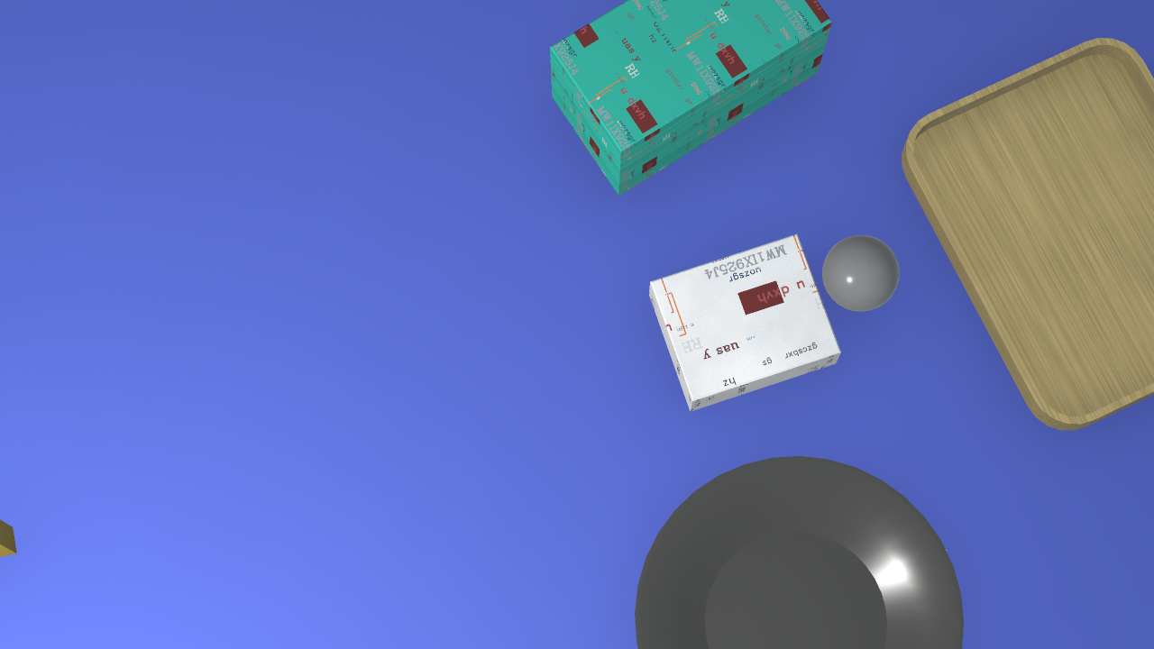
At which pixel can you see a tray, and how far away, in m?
(1053, 223), 1.212 m

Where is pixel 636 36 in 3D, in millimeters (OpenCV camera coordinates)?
(30, -146, 1159)

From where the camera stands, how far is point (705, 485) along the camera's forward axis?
116.1cm

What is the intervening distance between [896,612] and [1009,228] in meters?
0.214

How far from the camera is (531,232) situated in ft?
3.989

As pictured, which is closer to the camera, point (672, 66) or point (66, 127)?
point (672, 66)

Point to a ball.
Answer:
(860, 273)

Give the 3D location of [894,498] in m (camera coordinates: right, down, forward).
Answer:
(0.161, 0.088, 1.159)

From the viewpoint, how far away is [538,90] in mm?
1234

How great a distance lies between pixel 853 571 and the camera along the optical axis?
3.834 ft

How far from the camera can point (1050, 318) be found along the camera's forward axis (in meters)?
1.200

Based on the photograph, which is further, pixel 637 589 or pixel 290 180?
pixel 290 180

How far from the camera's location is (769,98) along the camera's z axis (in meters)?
1.224

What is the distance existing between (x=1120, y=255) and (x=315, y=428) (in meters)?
0.432

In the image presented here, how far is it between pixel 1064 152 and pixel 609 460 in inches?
11.59

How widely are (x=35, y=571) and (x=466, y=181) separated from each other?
30.2 cm

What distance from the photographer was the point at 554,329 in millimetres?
1203

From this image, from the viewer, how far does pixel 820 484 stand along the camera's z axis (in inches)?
45.92
